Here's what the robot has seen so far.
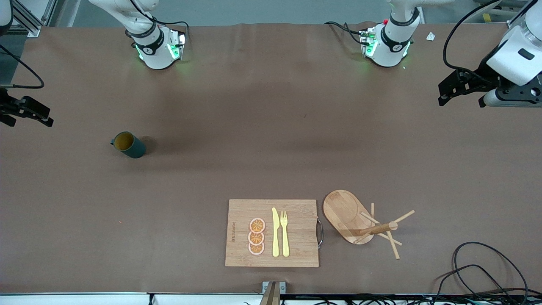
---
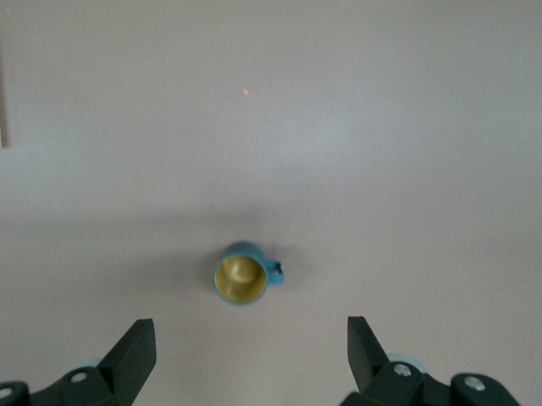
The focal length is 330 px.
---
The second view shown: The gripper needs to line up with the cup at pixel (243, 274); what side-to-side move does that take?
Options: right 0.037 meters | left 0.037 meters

left 0.037 meters

